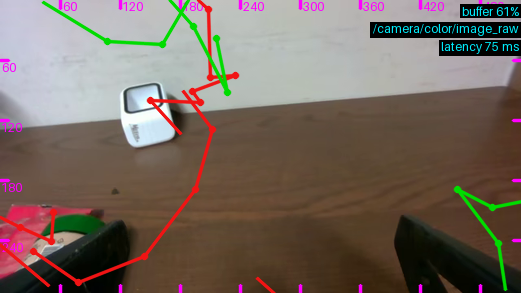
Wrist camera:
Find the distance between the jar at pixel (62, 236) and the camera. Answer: About 234 mm.
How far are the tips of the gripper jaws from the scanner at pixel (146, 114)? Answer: About 435 mm.
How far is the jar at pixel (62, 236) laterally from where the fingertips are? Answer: Left by 176 mm.
